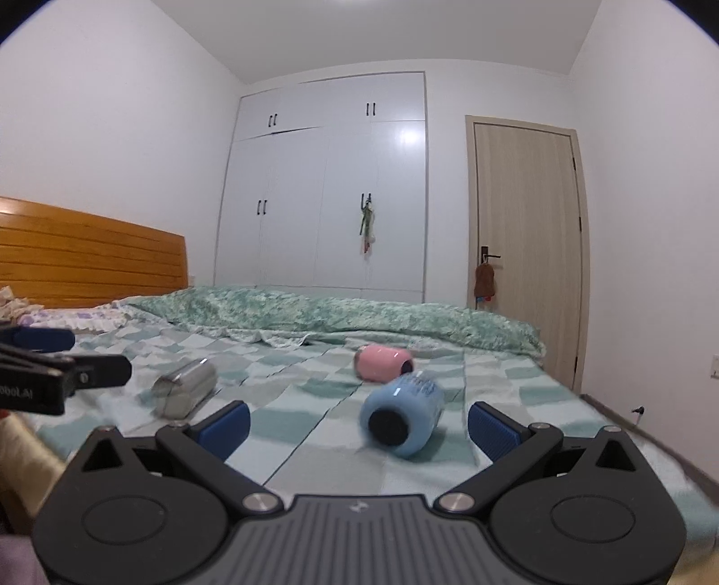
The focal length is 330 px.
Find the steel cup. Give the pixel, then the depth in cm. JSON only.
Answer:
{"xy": [184, 393], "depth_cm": 37.7}

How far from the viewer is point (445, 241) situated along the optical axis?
2199 millimetres

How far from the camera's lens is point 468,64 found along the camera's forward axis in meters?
2.052

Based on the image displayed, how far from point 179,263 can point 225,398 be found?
201.9 centimetres

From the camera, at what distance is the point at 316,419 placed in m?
0.432

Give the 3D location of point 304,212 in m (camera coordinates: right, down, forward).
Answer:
(-0.443, -0.843, 2.409)

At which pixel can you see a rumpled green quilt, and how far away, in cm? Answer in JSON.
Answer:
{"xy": [342, 311], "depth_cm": 118.6}

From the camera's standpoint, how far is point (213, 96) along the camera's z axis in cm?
214.3

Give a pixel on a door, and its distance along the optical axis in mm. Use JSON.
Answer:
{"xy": [526, 234], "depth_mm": 2070}

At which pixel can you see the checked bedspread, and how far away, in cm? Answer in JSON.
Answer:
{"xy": [315, 383], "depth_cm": 62.1}

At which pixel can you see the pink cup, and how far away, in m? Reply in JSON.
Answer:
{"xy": [383, 362], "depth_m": 0.654}

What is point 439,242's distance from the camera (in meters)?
2.209

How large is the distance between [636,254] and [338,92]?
2509 millimetres

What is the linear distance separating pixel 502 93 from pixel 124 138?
2.740 metres

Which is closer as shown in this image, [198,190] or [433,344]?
[433,344]

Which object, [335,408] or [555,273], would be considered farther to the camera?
[555,273]

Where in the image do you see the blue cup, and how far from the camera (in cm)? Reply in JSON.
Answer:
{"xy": [402, 421], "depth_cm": 31.9}

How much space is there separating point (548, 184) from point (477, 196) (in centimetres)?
56.4

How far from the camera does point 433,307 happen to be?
119.2 cm

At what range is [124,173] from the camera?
152.4 centimetres

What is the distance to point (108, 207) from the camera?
4.817 feet

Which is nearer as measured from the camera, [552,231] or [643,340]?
[643,340]

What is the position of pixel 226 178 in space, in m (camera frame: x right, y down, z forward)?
(-1.194, -1.271, 2.558)
